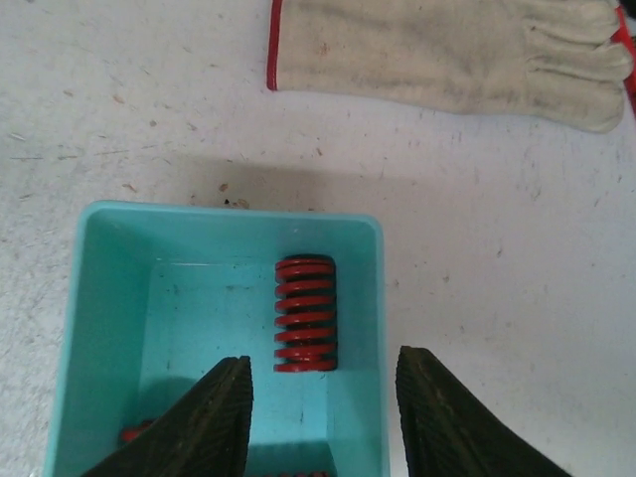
[request] Not the pixel distance, the real one: how far is the bin located at x=110, y=299 from the leather glove located at x=447, y=45? (Unit: centimetres)
[reply] 23 centimeters
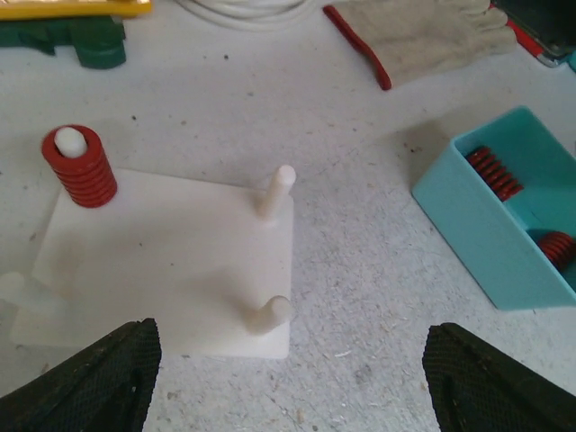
[request] Not the pixel distance, the real one: how far is the spot at x=552, y=275 from the teal bin located at x=490, y=229? (Unit: centimetres)
[reply] 5 centimeters
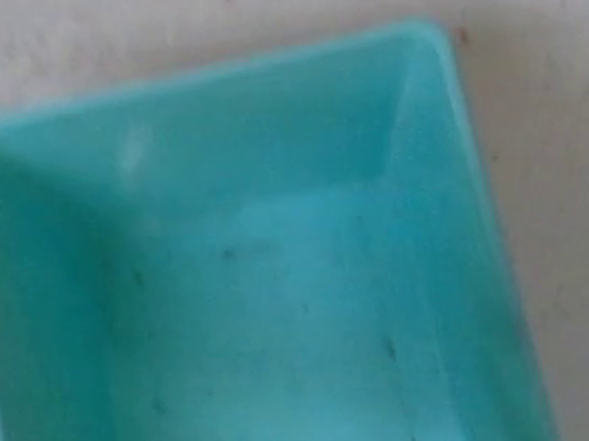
[request] Not the pixel distance, the real one: how far is the spot at x=536, y=133 from the spot at x=560, y=3? (Unit: centimetres)
[reply] 4 centimeters
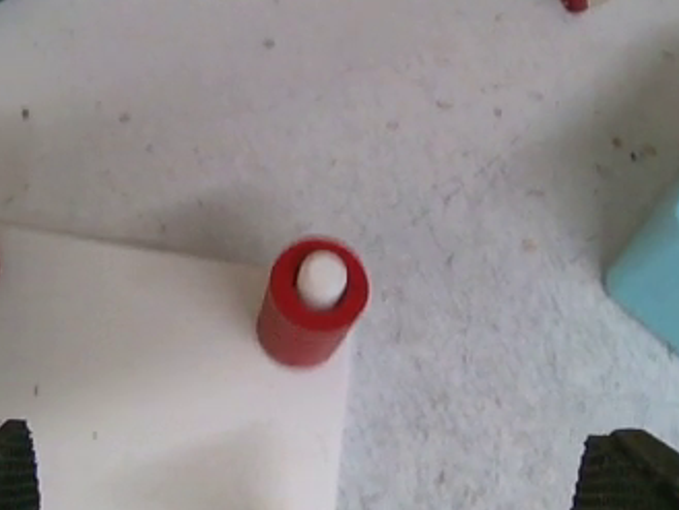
[request] Not the pixel distance, the real one: how far is the spot at x=248, y=383 from the white peg block located at x=135, y=393? (Unit: centimetres)
[reply] 4 centimeters
